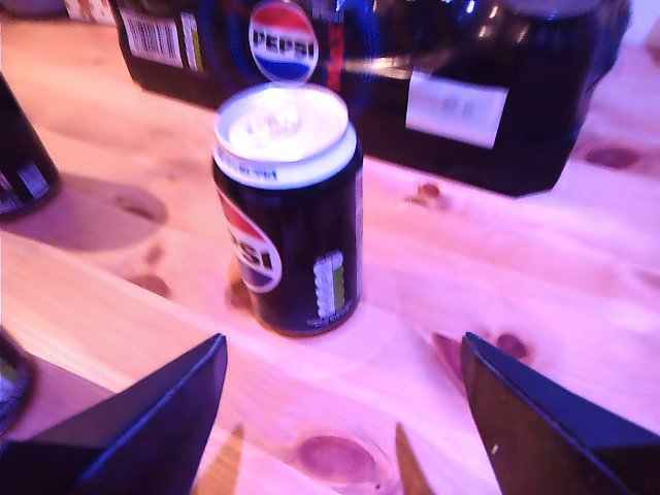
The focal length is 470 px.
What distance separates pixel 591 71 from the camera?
0.27m

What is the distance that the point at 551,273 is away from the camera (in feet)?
0.90

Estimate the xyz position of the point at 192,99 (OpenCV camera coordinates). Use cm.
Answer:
(-12.8, -13.3, 41.3)

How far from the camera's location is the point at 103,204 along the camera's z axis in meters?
0.33

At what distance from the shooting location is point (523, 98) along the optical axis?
0.27 meters

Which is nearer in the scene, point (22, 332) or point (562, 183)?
point (22, 332)

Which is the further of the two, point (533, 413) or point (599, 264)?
point (599, 264)

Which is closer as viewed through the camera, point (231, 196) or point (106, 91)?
point (231, 196)

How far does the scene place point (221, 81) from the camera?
38.2 cm

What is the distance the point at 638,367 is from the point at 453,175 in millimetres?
163

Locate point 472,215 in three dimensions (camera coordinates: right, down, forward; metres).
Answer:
(0.090, -0.023, 0.310)

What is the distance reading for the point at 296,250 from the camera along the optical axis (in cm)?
19.6

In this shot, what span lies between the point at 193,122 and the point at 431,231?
0.763 feet

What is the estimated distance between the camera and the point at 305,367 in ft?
0.78

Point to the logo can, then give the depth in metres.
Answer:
(289, 212), 0.181 metres

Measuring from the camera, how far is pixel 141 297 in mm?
272

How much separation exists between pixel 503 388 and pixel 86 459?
0.269ft

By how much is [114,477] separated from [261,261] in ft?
0.43
